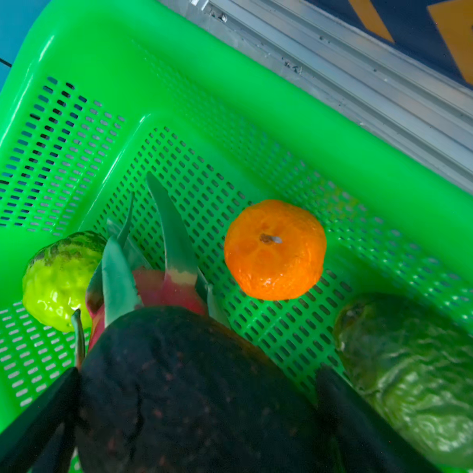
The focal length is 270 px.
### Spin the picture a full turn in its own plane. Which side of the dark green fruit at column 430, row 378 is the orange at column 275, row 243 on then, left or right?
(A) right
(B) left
(B) left

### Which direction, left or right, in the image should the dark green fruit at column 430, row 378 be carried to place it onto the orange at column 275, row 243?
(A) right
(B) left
(B) left

